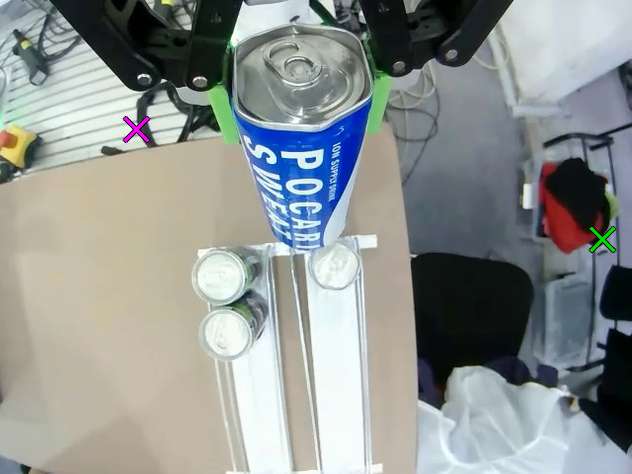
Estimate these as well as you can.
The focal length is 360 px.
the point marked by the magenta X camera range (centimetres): 62.8
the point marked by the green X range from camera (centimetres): 119.1
